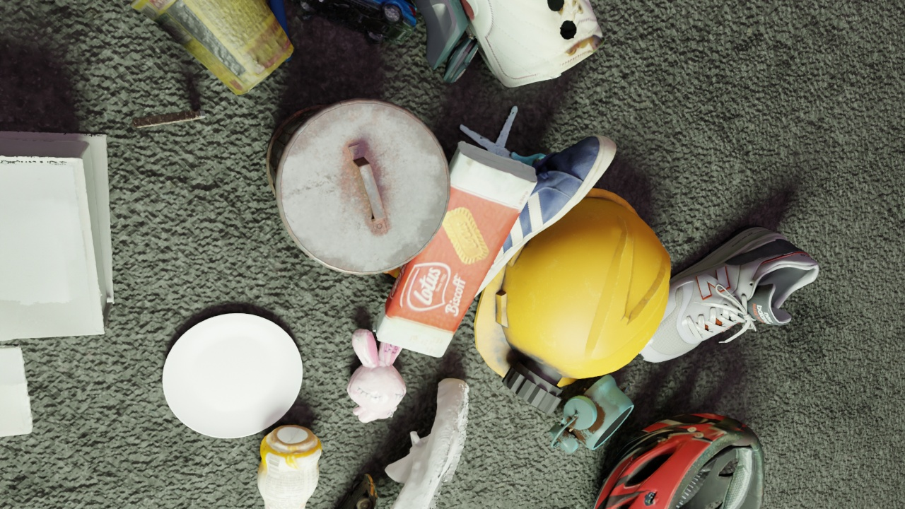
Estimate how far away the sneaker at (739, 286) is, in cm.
78.2
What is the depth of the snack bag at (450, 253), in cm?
61.8
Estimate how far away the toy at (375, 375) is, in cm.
69.7
